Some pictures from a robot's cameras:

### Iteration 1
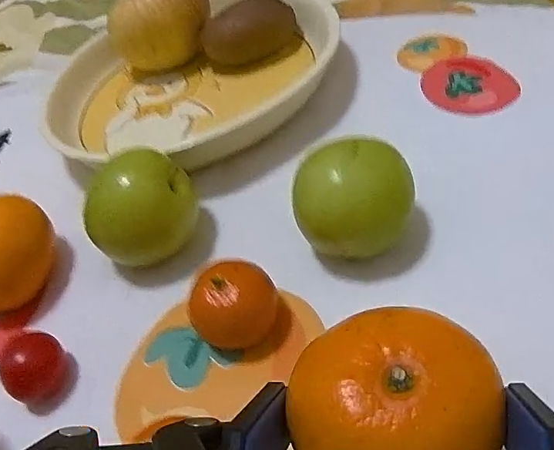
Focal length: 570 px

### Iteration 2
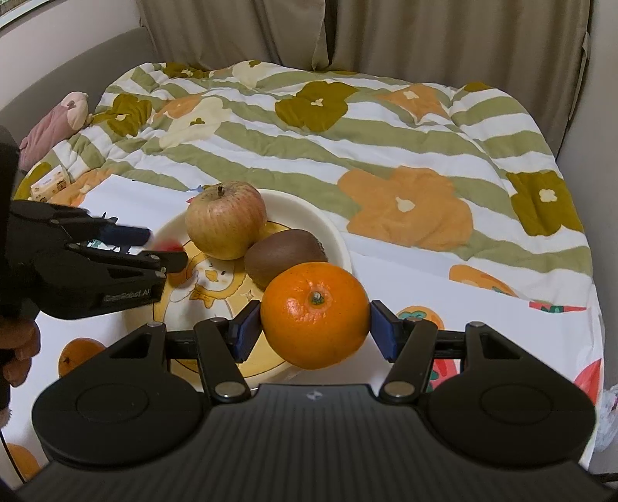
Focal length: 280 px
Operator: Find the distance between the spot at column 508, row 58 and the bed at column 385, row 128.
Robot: About 719 millimetres.
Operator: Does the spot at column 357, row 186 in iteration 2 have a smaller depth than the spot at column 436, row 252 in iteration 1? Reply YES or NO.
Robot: NO.
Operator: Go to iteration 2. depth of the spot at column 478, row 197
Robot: About 519 millimetres.
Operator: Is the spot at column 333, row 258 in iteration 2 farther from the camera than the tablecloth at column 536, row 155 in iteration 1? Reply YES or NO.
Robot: NO.
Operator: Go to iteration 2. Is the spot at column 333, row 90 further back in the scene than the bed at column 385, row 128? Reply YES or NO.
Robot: YES.
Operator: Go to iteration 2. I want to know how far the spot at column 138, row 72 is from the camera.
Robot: About 1006 millimetres.
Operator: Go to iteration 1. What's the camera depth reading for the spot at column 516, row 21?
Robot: About 366 millimetres.
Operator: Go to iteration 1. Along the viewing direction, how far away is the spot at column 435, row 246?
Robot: About 250 millimetres.
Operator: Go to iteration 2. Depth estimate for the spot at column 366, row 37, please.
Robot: About 937 millimetres.
